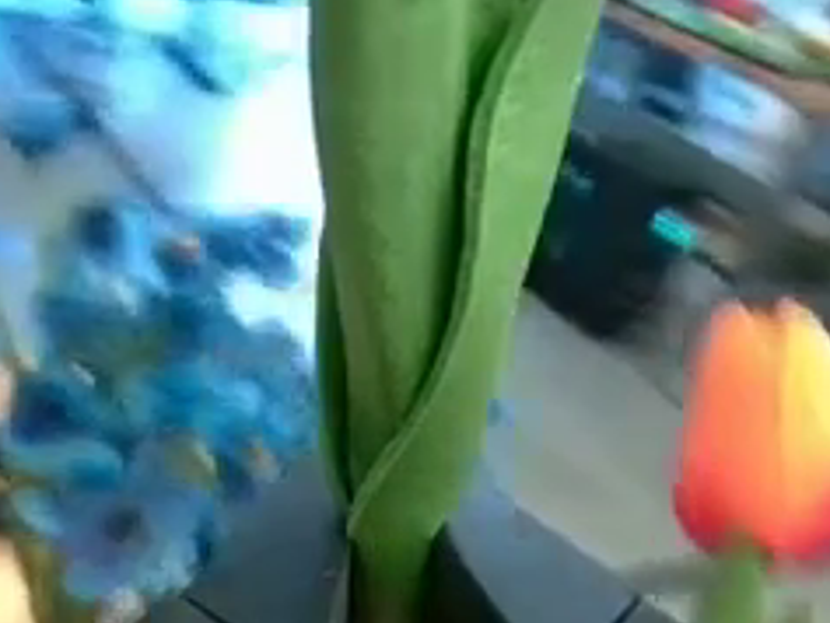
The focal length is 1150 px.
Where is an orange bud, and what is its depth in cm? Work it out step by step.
Pixel: (768, 488)
Opposite edges: (764, 550), (791, 306)
Span in the image = √((791 − 764)² + (550 − 306)²) = 245 px
Real span ≈ 4.6 cm
Distance = focal length × real span / span in the image = 1150 × 4.6 / 245 = 21.6 cm
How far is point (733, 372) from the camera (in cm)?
20.8
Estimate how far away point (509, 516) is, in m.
0.091
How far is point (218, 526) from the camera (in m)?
0.261
